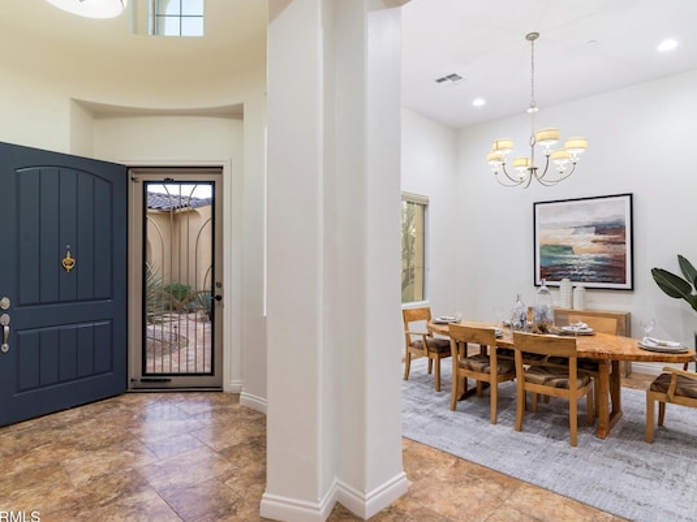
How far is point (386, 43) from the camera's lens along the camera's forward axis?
2187 millimetres

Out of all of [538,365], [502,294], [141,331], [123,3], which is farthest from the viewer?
[502,294]

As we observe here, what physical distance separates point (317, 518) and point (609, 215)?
4.88 meters

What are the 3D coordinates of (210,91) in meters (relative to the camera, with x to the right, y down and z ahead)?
(-1.32, -1.63, 3.97)

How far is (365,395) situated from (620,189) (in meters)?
4.60

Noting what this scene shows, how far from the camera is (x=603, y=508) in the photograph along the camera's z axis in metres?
2.11

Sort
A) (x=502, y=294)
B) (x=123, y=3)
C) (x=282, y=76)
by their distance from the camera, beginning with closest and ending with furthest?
(x=282, y=76), (x=123, y=3), (x=502, y=294)

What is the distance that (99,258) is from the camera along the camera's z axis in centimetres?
390

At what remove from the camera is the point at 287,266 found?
6.87ft

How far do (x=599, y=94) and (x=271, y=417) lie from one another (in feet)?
17.9

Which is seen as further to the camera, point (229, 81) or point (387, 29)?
point (229, 81)

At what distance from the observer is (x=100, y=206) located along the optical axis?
3903 millimetres

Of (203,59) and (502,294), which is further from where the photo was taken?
(502,294)

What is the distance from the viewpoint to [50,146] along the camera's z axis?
3.75 m

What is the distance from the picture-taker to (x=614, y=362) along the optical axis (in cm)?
340

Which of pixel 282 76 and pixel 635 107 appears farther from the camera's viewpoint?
pixel 635 107

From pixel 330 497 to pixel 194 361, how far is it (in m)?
2.61

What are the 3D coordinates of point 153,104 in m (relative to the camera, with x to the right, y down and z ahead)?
(-1.89, -1.52, 4.03)

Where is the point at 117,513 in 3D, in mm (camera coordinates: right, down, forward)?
(-1212, 1332, 2170)

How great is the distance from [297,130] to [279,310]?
925mm

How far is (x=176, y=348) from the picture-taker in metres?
4.26

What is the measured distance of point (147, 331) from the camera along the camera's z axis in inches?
168

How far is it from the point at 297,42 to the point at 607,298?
4.85 metres
